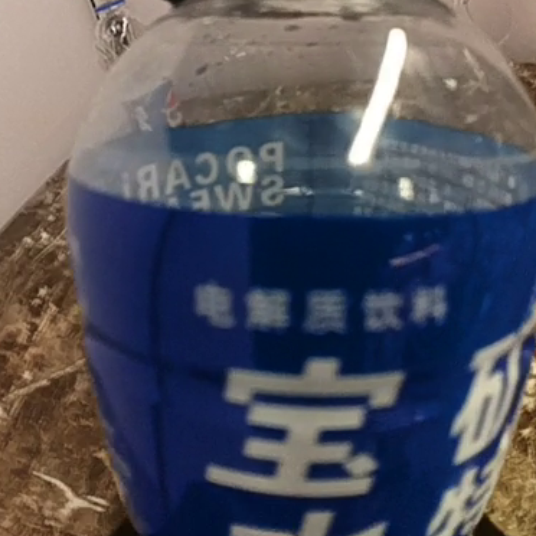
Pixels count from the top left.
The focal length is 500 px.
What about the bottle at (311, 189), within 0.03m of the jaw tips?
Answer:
no
